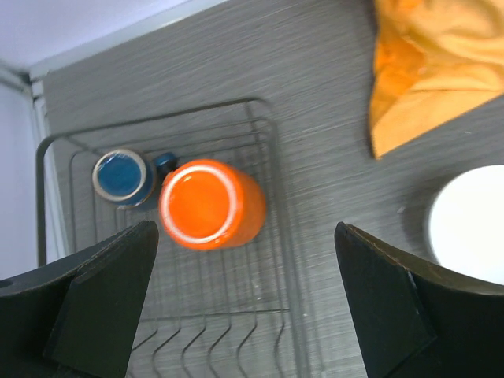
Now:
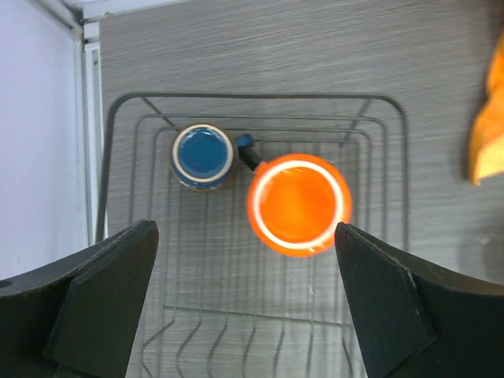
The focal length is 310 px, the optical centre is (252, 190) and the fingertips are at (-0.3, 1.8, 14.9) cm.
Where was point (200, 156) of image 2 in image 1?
[118, 177]
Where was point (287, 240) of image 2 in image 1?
[194, 237]
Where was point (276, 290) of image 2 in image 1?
[224, 289]
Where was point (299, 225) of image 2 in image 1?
[203, 222]
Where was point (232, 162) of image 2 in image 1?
[147, 178]
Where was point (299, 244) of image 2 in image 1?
[205, 238]
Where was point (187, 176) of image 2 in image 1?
[108, 197]
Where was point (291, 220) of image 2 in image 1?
[196, 218]
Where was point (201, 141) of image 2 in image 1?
[117, 164]
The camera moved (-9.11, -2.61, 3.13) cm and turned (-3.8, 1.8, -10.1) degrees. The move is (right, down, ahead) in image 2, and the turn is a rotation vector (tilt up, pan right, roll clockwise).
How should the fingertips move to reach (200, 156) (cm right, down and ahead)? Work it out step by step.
Same point in image 1: (118, 177)
Lens distortion: small
Corrected for the turn = (118, 177) rotated by (3.8, -1.8, 10.1) degrees = (112, 131)
Shift in x = 112 - 200 = -88 px
Pixels from centre = 112 - 252 = -140 px
Depth = (focal length * move right - pixels from centre * move ahead) / shift = (310 * (-9.11) - (-140) * 3.13) / (-88) = (-2824.1 - (-438.2)) / (-88) = -2385.9 / (-88) = 27.1 cm
Right of the camera = (x - centre x) * depth / focal length = (200 - 252) * 27.1 / 310 = -4.5 cm
Down from the camera = (y - centre y) * depth / focal length = (156 - 190) * 27.1 / 310 = -3.0 cm
Offset = (right, down, depth) - fingertips = (-4.5, -3.0, 27.1) - (-0.3, 1.8, 14.9) = (-4.2, -4.8, 12.2) cm
Is that point where the fingertips would close? no
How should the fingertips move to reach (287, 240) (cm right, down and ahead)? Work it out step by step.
Same point in image 1: (194, 237)
Lens distortion: small
Corrected for the turn = (194, 237) rotated by (3.8, -1.8, 10.1) degrees = (179, 205)
Shift in x = 179 - 287 = -108 px
Pixels from centre = 179 - 252 = -73 px
Depth = (focal length * move right - pixels from centre * move ahead) / shift = (310 * (-9.11) - (-73) * 3.13) / (-108) = (-2824.1 - (-228.49)) / (-108) = -2595.61 / (-108) = 24.0 cm
Right of the camera = (x - centre x) * depth / focal length = (287 - 252) * 24.0 / 310 = 2.7 cm
Down from the camera = (y - centre y) * depth / focal length = (240 - 190) * 24.0 / 310 = 3.9 cm
Offset = (right, down, depth) - fingertips = (2.7, 3.9, 24.0) - (-0.3, 1.8, 14.9) = (3.0, 2.1, 9.1) cm
Is that point where the fingertips would close? no
